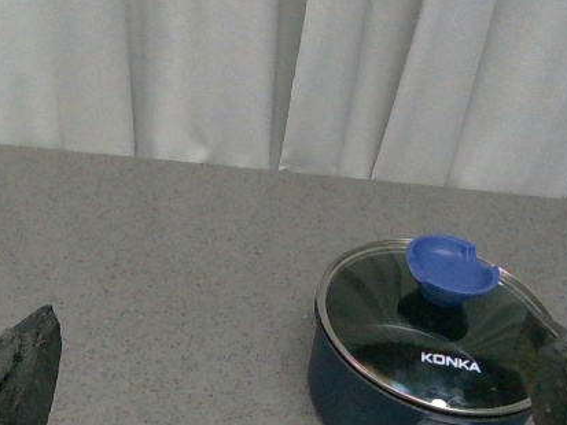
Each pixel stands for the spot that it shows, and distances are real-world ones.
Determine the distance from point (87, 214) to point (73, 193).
5.0 centimeters
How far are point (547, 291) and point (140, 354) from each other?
41.7 centimeters
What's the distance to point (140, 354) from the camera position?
43.6 centimeters
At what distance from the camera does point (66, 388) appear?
39.8 centimeters
